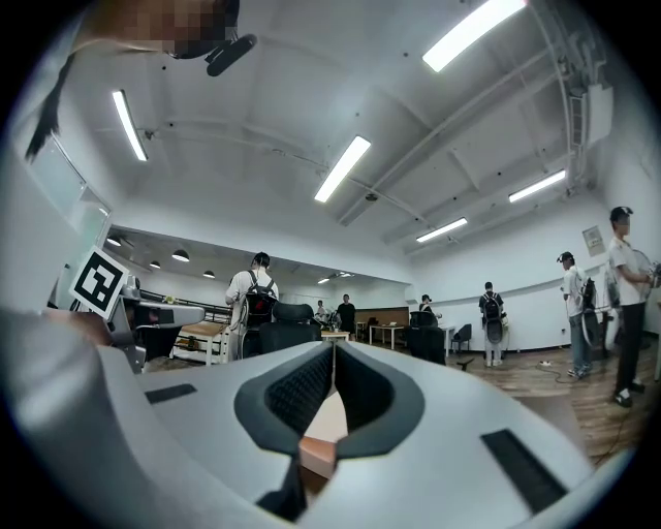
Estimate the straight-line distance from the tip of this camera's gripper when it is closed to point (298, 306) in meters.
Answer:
1.323

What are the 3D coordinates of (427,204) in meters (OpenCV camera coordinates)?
(2.144, -1.393, 3.119)

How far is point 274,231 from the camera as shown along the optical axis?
3189 millimetres

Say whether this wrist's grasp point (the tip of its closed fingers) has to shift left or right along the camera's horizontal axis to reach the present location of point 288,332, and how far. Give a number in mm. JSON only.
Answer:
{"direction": "left", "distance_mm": 348}

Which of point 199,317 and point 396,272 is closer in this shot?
point 199,317

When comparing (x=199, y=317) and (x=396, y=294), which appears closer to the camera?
(x=199, y=317)

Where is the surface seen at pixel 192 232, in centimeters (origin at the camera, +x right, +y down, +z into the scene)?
(-271.7, -61.9, 238.2)

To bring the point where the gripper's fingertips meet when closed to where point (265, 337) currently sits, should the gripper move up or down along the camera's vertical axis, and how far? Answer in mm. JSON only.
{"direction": "down", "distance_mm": 485}

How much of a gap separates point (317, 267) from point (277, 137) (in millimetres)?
2688

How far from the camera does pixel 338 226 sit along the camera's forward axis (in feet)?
13.192

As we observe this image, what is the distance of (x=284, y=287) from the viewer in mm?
4853

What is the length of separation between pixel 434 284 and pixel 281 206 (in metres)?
4.765

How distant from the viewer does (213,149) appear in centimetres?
219.0

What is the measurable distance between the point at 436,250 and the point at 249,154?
540.9 cm

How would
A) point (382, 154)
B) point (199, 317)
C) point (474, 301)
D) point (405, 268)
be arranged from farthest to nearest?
point (405, 268)
point (474, 301)
point (382, 154)
point (199, 317)

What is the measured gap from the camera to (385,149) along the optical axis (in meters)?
2.187

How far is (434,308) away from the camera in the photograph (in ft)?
13.667

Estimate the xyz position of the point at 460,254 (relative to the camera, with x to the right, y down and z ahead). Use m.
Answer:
(3.508, -0.285, 3.612)

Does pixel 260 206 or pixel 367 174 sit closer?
pixel 367 174

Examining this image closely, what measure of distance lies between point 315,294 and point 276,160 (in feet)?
13.239

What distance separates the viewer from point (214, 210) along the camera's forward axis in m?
2.672

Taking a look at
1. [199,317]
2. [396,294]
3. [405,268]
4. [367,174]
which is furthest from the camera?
[396,294]

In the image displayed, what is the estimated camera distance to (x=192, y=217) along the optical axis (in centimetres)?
242.8

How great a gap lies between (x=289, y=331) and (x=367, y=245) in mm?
3588

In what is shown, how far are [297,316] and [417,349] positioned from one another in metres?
1.209

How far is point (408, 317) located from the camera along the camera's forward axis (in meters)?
4.853

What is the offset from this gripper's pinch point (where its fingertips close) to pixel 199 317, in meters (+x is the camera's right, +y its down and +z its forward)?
(-0.198, 0.028, 0.083)
